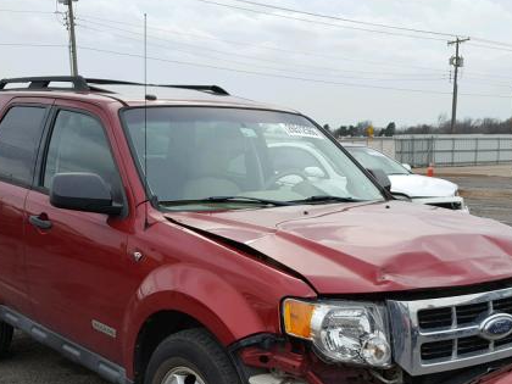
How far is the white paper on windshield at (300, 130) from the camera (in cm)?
466.4
